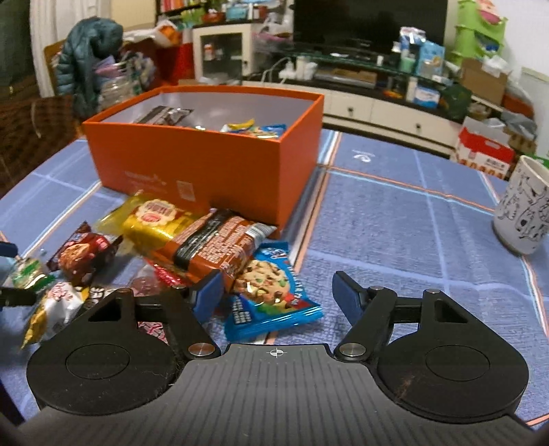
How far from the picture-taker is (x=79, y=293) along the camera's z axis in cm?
14.7

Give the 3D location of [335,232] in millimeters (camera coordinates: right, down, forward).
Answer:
(57, 17, 257)

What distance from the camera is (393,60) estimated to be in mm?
1183

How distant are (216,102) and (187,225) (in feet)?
0.758

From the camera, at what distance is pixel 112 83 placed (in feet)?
1.255

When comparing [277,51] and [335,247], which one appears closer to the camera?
[335,247]

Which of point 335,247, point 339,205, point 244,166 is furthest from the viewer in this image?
point 339,205

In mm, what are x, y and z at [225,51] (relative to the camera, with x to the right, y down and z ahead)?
(-374, -1132, 1491)

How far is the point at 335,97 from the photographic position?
4.296 feet

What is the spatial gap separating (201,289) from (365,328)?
0.066m

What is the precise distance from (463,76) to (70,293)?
176.8 cm

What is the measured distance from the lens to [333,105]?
1.337 metres

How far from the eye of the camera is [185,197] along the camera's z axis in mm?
250

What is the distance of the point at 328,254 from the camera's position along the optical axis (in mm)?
234

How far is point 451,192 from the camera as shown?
1.069ft

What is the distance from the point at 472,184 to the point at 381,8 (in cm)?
145.2

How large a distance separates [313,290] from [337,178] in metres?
0.178

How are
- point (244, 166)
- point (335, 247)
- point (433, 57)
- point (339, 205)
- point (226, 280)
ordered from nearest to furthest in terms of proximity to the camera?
point (226, 280)
point (244, 166)
point (335, 247)
point (339, 205)
point (433, 57)

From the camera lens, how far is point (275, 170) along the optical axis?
19.4cm

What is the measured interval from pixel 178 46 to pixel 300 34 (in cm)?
84.6

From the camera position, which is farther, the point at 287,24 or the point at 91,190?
the point at 287,24

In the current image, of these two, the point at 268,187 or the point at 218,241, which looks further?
the point at 268,187

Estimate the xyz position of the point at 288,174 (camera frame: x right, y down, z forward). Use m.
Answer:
(0.008, -0.036, 0.222)
